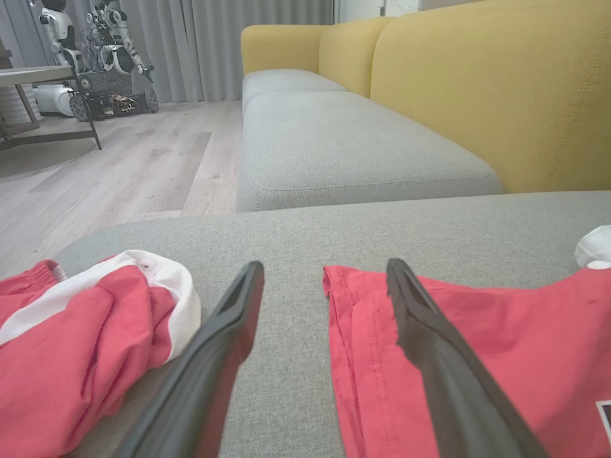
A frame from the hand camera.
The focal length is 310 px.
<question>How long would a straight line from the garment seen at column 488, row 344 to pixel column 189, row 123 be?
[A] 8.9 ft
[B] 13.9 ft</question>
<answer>A</answer>
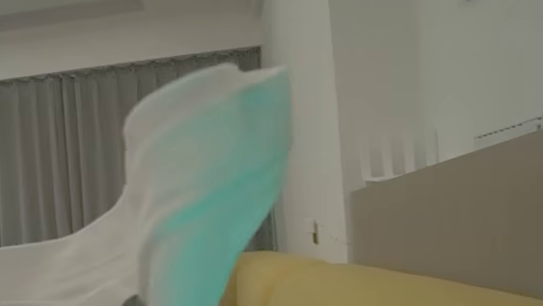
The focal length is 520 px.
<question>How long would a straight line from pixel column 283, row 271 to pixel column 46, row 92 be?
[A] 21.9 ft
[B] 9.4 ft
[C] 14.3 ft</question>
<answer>B</answer>
